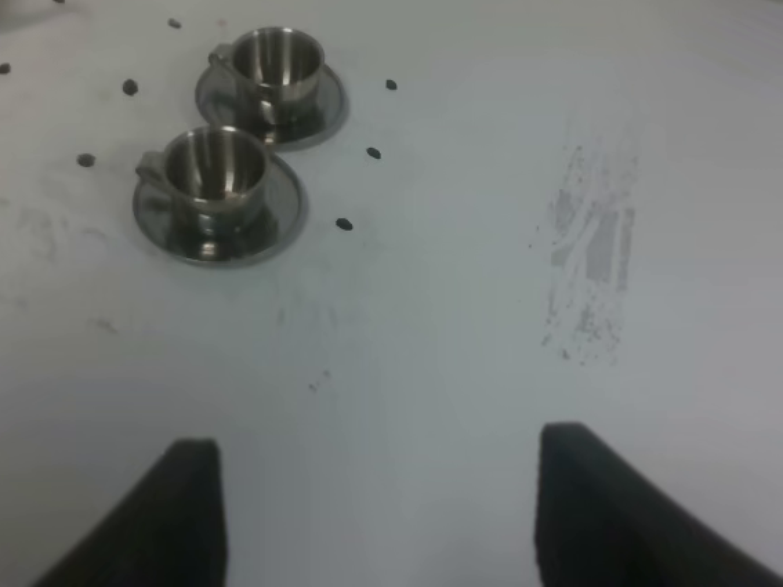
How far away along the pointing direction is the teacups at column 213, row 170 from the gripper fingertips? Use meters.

I'd say 0.35 m.

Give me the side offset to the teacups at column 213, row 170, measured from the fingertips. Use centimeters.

From here, 7 cm to the left.

